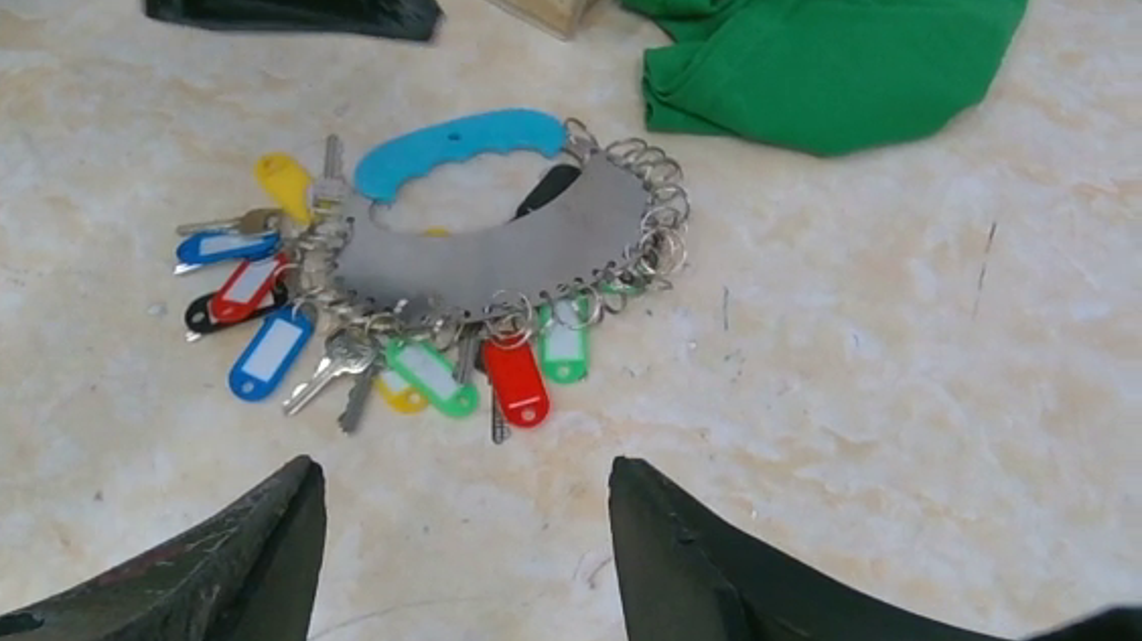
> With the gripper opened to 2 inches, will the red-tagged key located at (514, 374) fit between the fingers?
yes
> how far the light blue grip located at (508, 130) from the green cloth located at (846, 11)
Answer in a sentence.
A straight line from the light blue grip located at (508, 130) to the green cloth located at (846, 11) would be 8.0 inches long.
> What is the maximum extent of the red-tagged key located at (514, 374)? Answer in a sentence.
Judging from the image, the red-tagged key located at (514, 374) is about 1.5 inches long.
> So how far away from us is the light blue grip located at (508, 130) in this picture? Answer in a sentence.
The distance between the lens and the light blue grip located at (508, 130) is 16.7 inches.
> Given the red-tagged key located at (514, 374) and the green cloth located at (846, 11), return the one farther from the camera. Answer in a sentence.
Checking the red-tagged key located at (514, 374) against the green cloth located at (846, 11), the farther from the camera turns out to be the green cloth.
